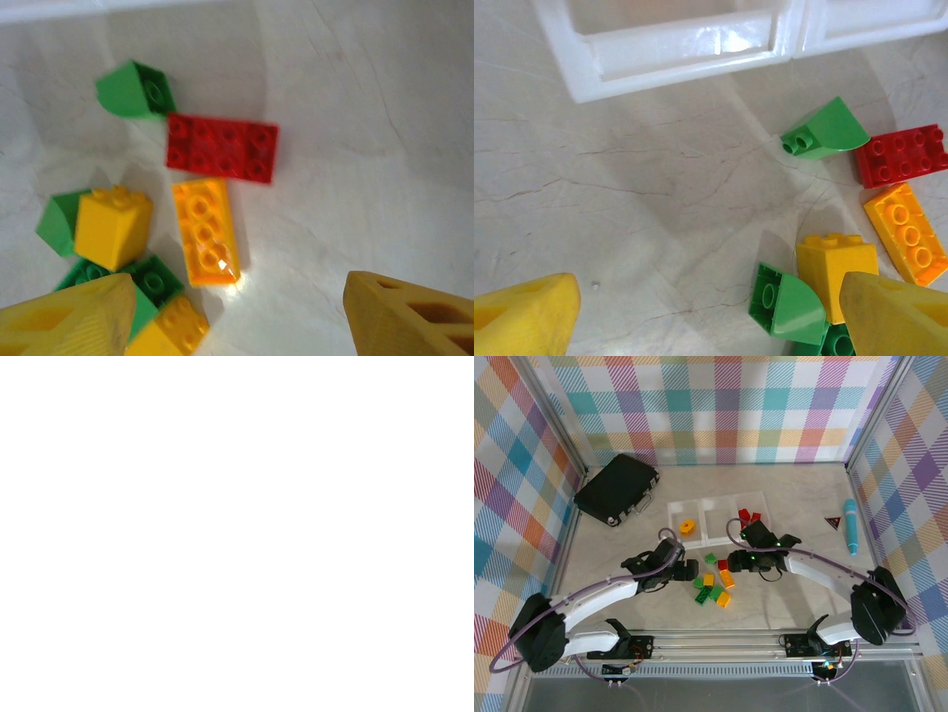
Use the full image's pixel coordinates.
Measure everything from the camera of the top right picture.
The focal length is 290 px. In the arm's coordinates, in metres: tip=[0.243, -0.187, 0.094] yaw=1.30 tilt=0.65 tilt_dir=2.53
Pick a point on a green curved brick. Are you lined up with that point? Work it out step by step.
Green curved brick: pixel (790, 300)
Where the gripper would land if lowered vertically: (676, 260)
Offset right in the image: about 0.054 m
Offset up in the image: about -0.017 m
Image right, in the arm's axes = (cos(yaw), sin(yaw)) = (cos(1.30), sin(1.30)) = (0.267, 0.964)
Image up, in the arm's axes = (-sin(yaw), cos(yaw)) = (-0.964, 0.267)
Move = offset right * image right + offset up * image up = 0.054 * (0.267, 0.964) + (-0.017) * (-0.964, 0.267) = (0.031, 0.048) m
Goal = tip + move = (0.243, -0.187) + (0.031, 0.048) = (0.274, -0.139) m
Length of the move = sqrt(0.031^2 + 0.048^2) = 0.057 m
Lined up (within 0.02 m)? 0.057 >= 0.02, so no
